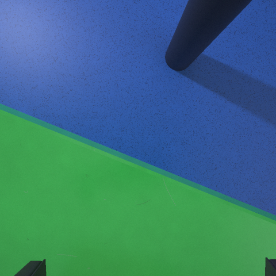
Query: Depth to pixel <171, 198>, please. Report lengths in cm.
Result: roughly 17.3 cm
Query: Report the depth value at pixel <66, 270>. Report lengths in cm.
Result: roughly 17.5 cm
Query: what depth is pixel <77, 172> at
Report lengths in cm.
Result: roughly 17.2 cm
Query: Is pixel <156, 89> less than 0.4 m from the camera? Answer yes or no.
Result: no
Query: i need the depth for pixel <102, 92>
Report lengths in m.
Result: roughly 0.904 m
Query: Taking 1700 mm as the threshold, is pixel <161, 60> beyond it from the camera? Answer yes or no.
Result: no
